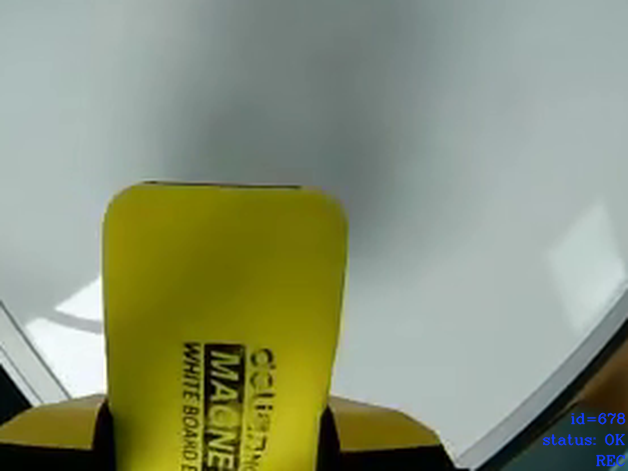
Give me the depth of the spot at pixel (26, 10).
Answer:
Around 152 millimeters.
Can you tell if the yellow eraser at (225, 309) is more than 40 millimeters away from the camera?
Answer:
yes
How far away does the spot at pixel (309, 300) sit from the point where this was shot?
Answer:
Depth: 89 millimeters.
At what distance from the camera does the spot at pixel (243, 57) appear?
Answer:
About 179 millimeters from the camera.
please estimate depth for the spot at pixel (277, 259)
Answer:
I'd say 87 millimeters.
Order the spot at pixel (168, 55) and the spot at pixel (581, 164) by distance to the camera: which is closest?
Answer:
The spot at pixel (168, 55) is closest.
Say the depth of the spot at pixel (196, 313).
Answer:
85 millimeters.
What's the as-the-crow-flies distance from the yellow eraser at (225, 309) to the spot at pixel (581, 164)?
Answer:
~224 millimeters
